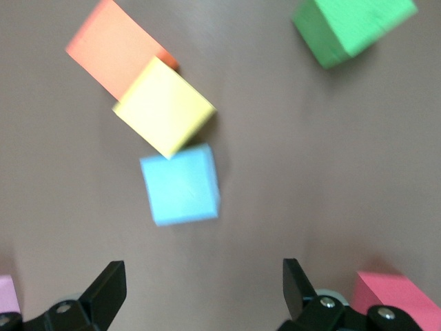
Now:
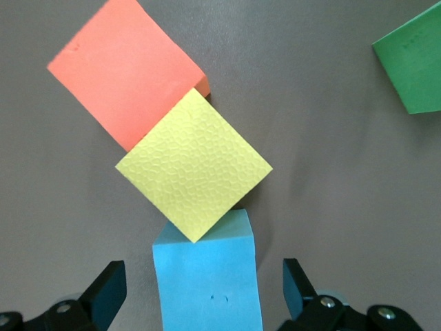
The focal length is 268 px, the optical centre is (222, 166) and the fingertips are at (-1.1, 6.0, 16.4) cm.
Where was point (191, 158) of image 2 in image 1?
[159, 101]
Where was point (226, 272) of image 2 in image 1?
[191, 179]
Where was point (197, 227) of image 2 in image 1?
[168, 148]
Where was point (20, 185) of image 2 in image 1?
[53, 138]
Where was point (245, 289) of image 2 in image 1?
[205, 190]
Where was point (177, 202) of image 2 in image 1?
[153, 130]
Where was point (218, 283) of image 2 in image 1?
[187, 186]
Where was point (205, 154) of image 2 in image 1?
[167, 98]
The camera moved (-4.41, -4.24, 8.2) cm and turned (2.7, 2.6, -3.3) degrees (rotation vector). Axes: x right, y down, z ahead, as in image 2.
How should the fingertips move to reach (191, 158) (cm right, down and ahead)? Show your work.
In image 1: (159, 101)
Lens distortion: small
Corrected for the turn = (159, 101) rotated by (-2.7, -2.6, 3.3) degrees = (150, 110)
Disparity in y = 110 - 158 = -48 px
Pixels from centre = 110 - 166 = -56 px
Depth = (focal length * move down - pixels from centre * move ahead) / disparity = (268 * (-4.24) - (-56) * 8.2) / (-48) = (-1136.32 - (-459.2)) / (-48) = -677.12 / (-48) = 14.1 cm
Right of the camera = (x - centre x) * depth / focal length = (191 - 222) * 14.1 / 268 = -1.6 cm
Down from the camera = (y - centre y) * depth / focal length = (158 - 166) * 14.1 / 268 = -0.4 cm
Offset = (right, down, depth) - fingertips = (-1.6, -0.4, 14.1) - (-1.1, 6.0, 16.4) = (-0.5, -6.4, -2.3) cm
Between the fingers? no
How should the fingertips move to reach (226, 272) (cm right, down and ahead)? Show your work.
In image 1: (191, 179)
Lens distortion: small
Corrected for the turn = (191, 179) rotated by (-2.7, -2.6, 3.3) degrees = (177, 190)
Disparity in y = 190 - 272 = -82 px
Pixels from centre = 190 - 166 = 24 px
Depth = (focal length * move down - pixels from centre * move ahead) / disparity = (268 * (-4.24) - 24 * 8.2) / (-82) = (-1136.32 - 196.8) / (-82) = -1333.12 / (-82) = 16.3 cm
Right of the camera = (x - centre x) * depth / focal length = (226 - 222) * 16.3 / 268 = 0.2 cm
Down from the camera = (y - centre y) * depth / focal length = (272 - 166) * 16.3 / 268 = 6.4 cm
Offset = (right, down, depth) - fingertips = (0.2, 6.4, 16.3) - (-1.1, 6.0, 16.4) = (1.3, 0.4, -0.1) cm
Between the fingers? yes
